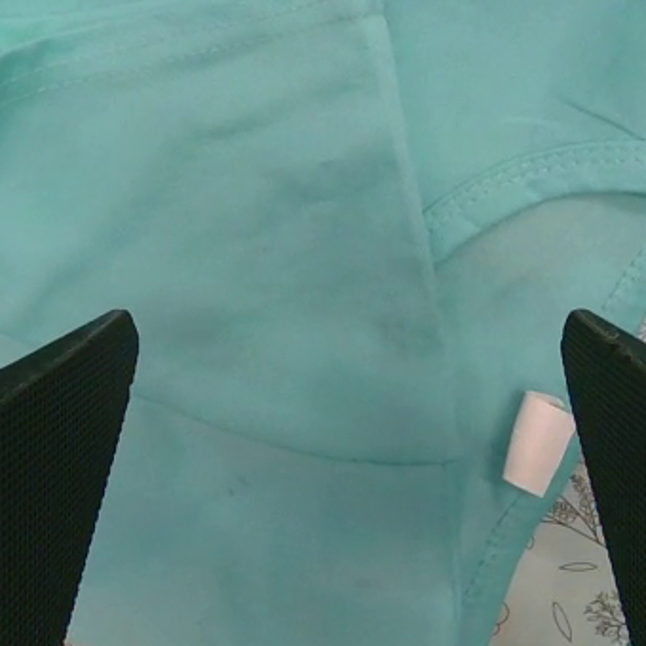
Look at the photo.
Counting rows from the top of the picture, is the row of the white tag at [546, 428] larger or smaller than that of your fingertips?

Larger.

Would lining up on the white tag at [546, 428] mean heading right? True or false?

True.

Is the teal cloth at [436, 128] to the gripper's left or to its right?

right

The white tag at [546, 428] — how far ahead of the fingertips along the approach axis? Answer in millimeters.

13

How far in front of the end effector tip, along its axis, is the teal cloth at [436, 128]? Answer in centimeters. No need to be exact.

8

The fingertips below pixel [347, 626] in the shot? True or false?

False.

